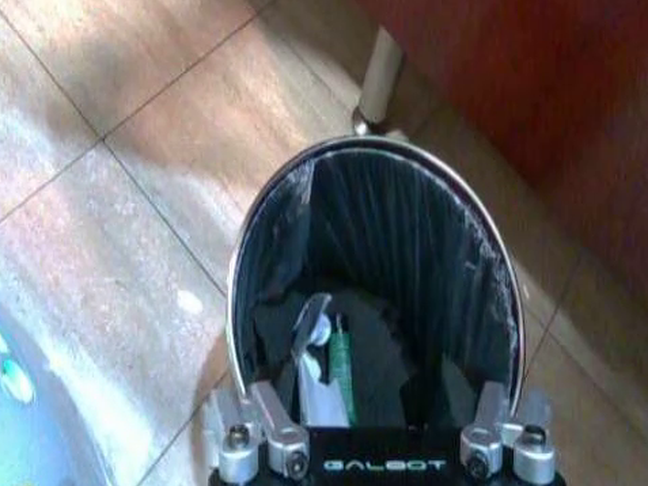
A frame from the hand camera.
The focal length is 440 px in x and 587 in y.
- Pixel (196, 97) is how far from the camera (mm)? Tell me briefly.
- That's 727 millimeters.
- i need the depth for pixel (170, 46)
Measure in mm. Tell me briefly.
- Looks like 751 millimeters.
- Pixel (50, 150): less than 400 millimeters from camera? Return a boolean.
- False
- Determine the distance from pixel (196, 97) to pixel (131, 274). Measure in mm. Tell me briefly.
- Around 243 millimeters, point to point.
- If I'm looking through this camera, how far away is pixel (131, 274) (mm)? Tell me briefly.
- Close to 619 millimeters.
- How far is pixel (45, 162) from where the picture was taken (mm)? Tell me briefly.
- 653 millimeters.
- Please tell me whether pixel (333, 84) or pixel (95, 175) is farther from the camera. Tell me briefly.
- Probably pixel (333, 84).
